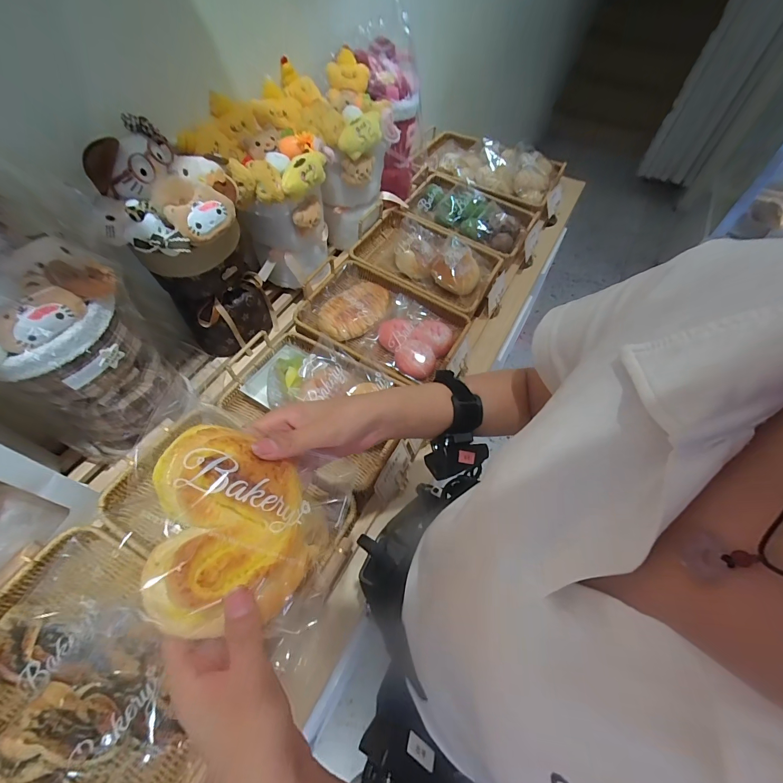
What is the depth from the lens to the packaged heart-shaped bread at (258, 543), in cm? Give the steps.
Edges: (215, 421), (215, 638)
Real span across the view ~ 14.9 cm
Apparent span = 638 - 421 = 217 px
Focal length ~ 370 px
Depth = focal length * real span / apparent span = 370 * 14.9 / 217 = 25.4 cm
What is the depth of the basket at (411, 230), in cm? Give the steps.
Edges: (371, 227), (491, 288)
Real span across the view ~ 29.1 cm
Apparent span = sqrt((491 - 371)**2 + (288 - 227)**2) = 135 px
Depth = focal length * real span / apparent span = 370 * 29.1 / 135 = 79.8 cm
